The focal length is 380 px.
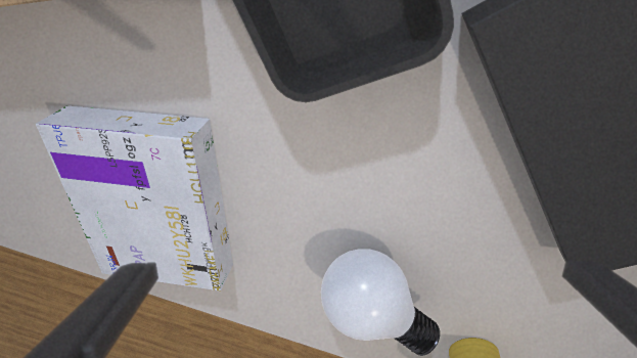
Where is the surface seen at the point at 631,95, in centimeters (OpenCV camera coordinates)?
(12.9, -3.4, 15.7)

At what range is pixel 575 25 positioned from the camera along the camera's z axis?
0.146 m

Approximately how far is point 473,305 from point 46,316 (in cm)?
234.8

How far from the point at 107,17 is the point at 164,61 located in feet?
0.113

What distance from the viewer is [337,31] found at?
0.185 meters

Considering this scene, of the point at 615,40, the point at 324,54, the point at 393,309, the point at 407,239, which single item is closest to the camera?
the point at 615,40

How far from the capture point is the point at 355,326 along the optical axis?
8.86 inches

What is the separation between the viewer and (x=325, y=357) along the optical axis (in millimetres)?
1761

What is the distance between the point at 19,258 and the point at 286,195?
6.560ft

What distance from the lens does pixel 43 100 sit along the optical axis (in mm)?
240

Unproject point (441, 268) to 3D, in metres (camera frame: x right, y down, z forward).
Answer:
(0.085, 0.062, 0.264)

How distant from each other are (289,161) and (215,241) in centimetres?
7.6

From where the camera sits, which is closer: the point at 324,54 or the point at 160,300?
the point at 324,54

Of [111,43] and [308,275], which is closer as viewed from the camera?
[111,43]

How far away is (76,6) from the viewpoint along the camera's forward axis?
203 mm

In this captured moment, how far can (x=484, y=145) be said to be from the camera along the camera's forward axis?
0.683ft

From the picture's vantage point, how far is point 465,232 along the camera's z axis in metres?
0.243

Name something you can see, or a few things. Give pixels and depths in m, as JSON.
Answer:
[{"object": "box", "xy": [143, 190], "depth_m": 0.232}, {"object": "bulb", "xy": [375, 302], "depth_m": 0.221}]
